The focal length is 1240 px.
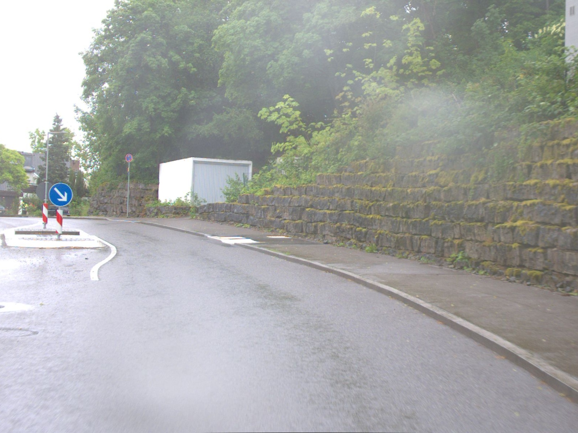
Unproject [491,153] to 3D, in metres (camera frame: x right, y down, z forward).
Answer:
(4.11, -1.26, 25.04)

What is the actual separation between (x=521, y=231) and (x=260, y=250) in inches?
466

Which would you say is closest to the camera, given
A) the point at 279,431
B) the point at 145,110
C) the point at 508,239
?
the point at 279,431

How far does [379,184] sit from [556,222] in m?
13.2

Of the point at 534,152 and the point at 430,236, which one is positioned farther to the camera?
the point at 430,236

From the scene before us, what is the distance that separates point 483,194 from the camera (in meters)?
24.0

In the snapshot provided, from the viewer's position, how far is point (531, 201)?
21510 mm

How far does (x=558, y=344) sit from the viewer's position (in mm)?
12079

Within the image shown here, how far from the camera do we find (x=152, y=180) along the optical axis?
211 ft

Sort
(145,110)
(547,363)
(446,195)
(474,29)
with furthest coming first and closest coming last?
(145,110) > (474,29) > (446,195) > (547,363)

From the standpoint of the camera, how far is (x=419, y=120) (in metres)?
32.0

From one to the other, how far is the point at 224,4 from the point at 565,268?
1914 inches

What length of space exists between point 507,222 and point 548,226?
2.13 metres

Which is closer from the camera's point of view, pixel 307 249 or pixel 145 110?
pixel 307 249

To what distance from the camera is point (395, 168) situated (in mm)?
31600

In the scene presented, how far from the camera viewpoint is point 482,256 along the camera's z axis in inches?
925

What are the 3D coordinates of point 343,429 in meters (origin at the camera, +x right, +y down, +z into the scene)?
(0.36, 1.43, 8.33)

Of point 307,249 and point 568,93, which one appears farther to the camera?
point 307,249

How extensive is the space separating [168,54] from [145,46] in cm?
276

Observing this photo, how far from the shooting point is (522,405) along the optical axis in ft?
30.4

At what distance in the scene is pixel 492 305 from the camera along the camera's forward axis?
54.1 feet

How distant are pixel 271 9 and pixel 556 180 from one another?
31360 millimetres

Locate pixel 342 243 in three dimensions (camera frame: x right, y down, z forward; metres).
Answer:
(1.45, 0.74, 33.72)
